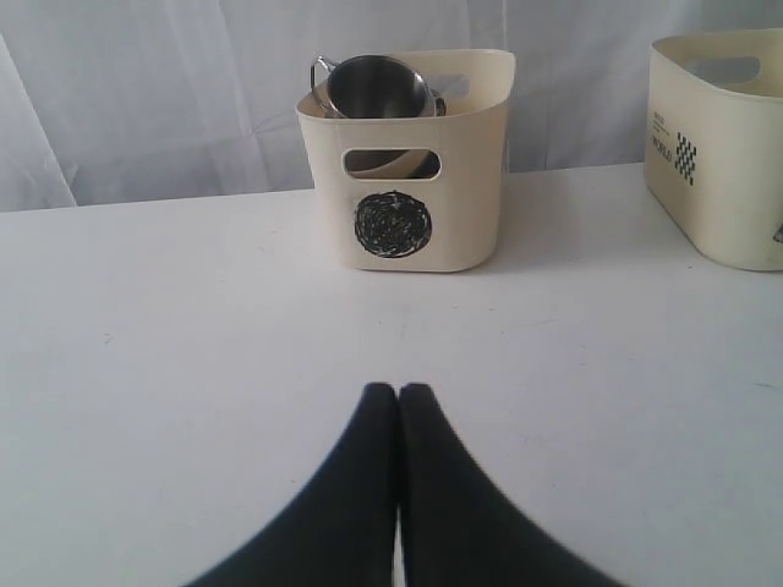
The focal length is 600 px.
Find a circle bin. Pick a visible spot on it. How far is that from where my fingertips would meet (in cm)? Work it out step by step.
Where the fingertips would meet: at (397, 427), depth ≈ 12.0 cm
Circle bin: at (436, 223), depth ≈ 49.2 cm
Forward = object depth - fingertip depth = 49.2 - 12.0 = 37.2 cm
Right of the fingertips ≈ 3.7 cm
Down from the fingertips ≈ -6.7 cm
Distance = √(forward² + right² + down²) = √(37.2² + 3.7² + (-6.7)²) = 38.0 cm
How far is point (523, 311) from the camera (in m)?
0.467
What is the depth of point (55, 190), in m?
0.812
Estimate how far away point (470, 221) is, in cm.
49.4
